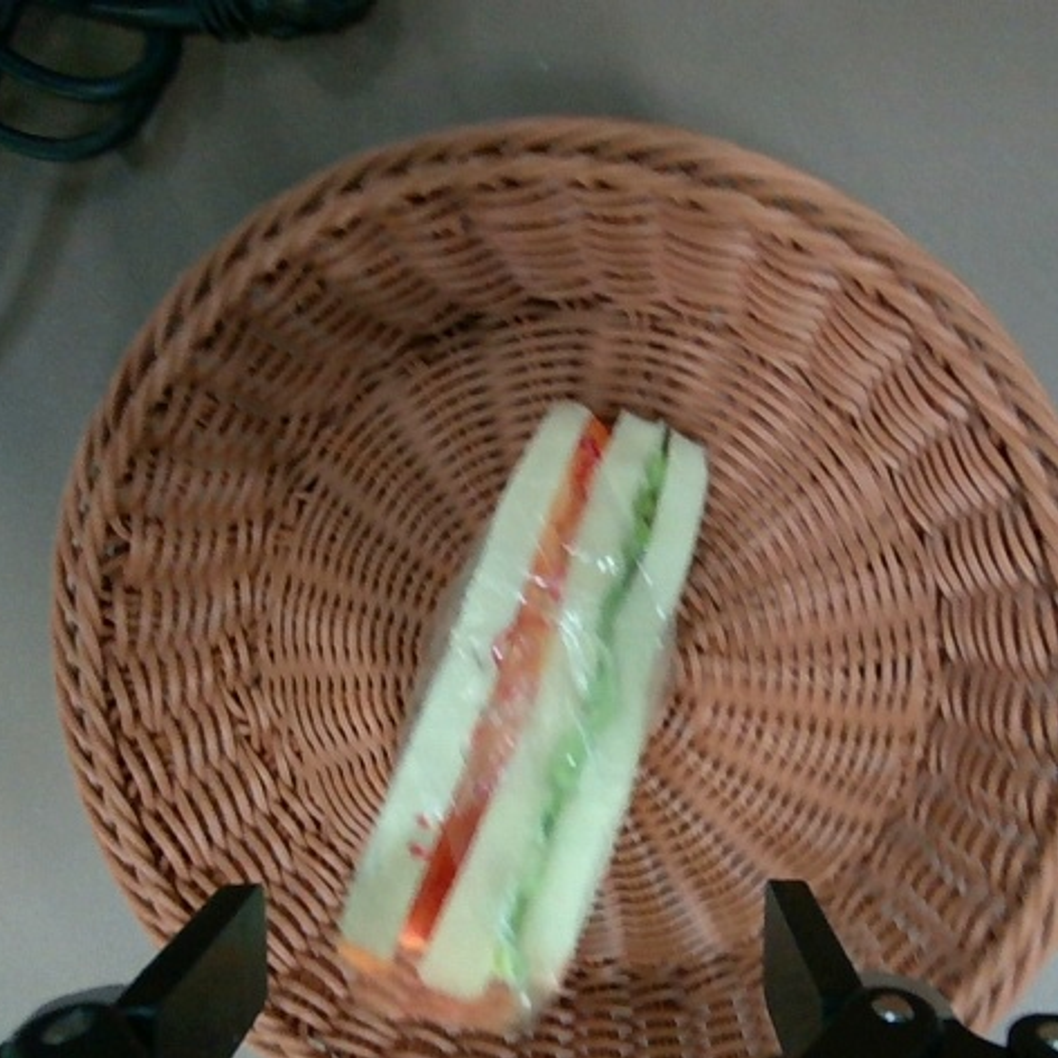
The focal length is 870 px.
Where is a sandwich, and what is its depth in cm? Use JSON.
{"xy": [492, 839], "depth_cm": 17.4}
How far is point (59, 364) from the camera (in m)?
0.294
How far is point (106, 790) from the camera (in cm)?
25.2
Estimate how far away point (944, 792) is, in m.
0.253
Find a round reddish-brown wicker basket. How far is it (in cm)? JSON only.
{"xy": [895, 722], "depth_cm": 26.1}
